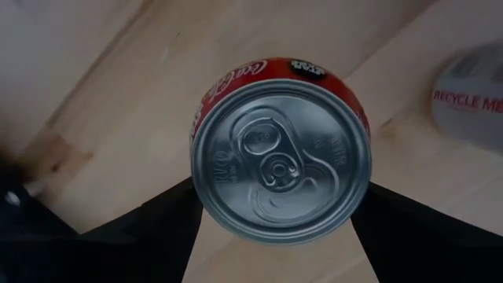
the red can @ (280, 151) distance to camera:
77 millimetres
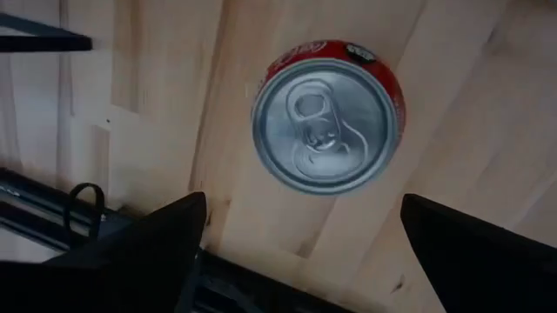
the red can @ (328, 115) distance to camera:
102 millimetres
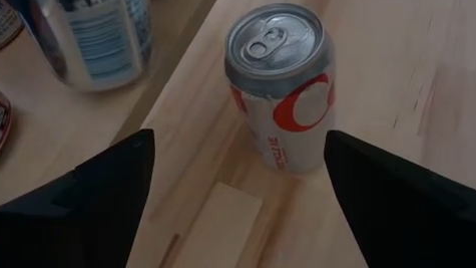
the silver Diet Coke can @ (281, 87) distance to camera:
170 millimetres
